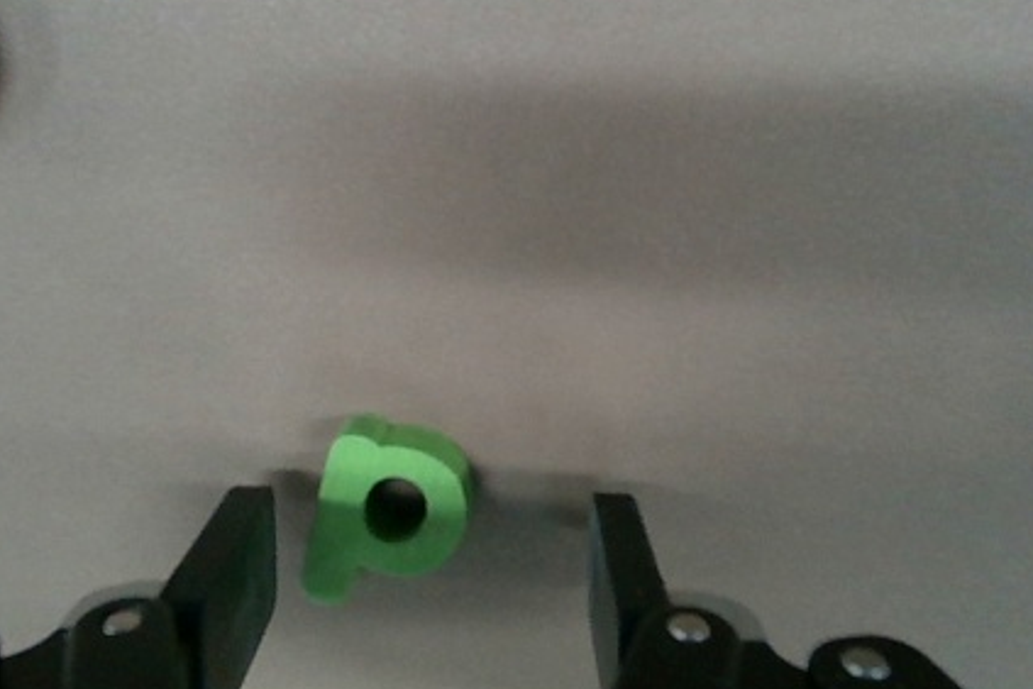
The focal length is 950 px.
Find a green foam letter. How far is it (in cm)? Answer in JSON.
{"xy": [396, 480], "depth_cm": 16.1}
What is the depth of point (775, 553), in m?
0.159
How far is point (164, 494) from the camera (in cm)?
16.3
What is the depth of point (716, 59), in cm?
14.1
